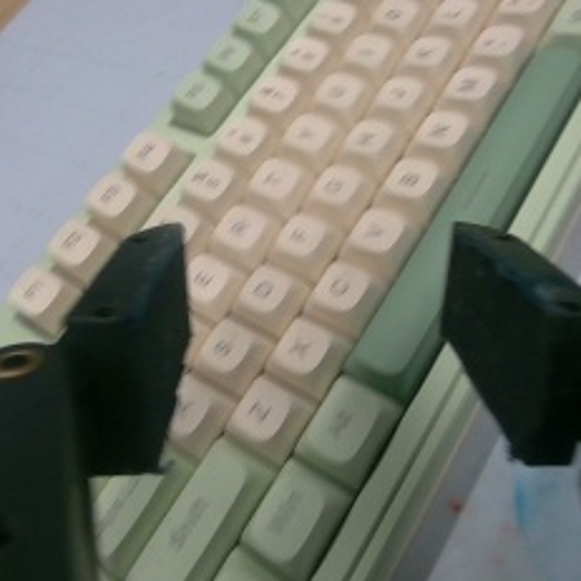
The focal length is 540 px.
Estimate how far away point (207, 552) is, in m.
0.121
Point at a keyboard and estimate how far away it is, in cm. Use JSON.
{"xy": [368, 121], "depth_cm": 16.6}
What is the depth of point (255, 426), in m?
0.131
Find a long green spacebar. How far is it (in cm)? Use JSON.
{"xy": [393, 353], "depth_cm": 13.0}
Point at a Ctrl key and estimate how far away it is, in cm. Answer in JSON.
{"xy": [197, 534], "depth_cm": 12.3}
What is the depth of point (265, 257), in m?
0.159
